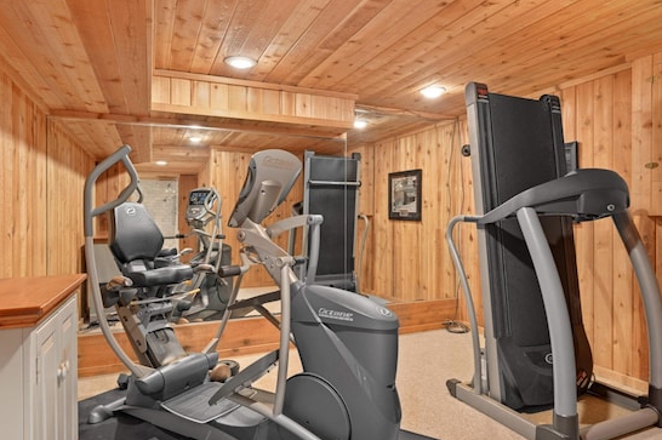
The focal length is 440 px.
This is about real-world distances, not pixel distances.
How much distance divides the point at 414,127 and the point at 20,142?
3822 mm

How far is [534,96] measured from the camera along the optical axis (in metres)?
3.93

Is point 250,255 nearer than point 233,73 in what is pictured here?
Yes

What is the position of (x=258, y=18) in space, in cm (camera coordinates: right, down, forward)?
(-40, -113, 247)

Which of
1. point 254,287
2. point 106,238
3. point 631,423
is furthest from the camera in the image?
point 106,238

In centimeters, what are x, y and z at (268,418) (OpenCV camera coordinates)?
(-29, 93, 208)

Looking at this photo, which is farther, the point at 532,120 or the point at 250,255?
the point at 532,120

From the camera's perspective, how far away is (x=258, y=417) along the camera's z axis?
2.20 m

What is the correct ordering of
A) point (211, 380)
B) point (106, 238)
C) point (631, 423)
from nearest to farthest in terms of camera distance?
point (631, 423) < point (211, 380) < point (106, 238)

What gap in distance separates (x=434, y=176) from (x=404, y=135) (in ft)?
2.22

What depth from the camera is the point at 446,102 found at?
4274mm

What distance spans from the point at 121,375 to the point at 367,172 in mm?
3514

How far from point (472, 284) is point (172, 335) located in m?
3.06

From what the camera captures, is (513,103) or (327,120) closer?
(513,103)

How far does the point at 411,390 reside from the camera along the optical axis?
119 inches

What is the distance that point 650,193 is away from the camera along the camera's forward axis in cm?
286

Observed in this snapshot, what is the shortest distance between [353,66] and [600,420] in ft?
9.14

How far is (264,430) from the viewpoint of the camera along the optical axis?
208 cm

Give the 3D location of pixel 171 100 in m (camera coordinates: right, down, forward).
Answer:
(-1.20, -0.90, 3.33)

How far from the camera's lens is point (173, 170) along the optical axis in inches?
146

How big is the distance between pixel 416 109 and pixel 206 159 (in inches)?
87.0

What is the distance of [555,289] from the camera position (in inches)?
87.9

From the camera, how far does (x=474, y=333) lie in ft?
9.20
